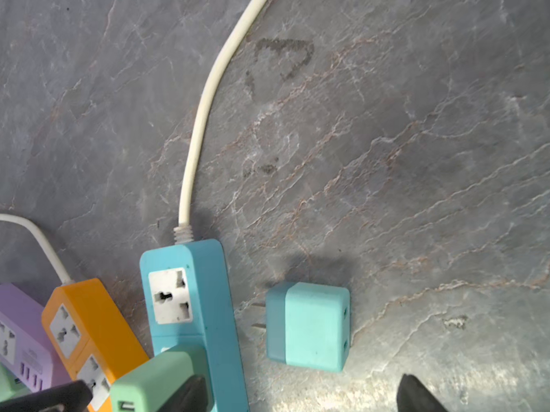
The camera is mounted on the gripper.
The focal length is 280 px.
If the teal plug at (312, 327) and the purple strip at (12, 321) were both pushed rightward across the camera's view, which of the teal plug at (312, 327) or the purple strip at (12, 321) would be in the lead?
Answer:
the teal plug
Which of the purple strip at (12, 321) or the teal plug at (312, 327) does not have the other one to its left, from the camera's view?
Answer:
the purple strip
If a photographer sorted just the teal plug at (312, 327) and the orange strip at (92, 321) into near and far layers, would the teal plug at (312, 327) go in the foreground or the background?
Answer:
the foreground
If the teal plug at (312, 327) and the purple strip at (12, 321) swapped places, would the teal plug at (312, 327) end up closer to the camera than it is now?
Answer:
no
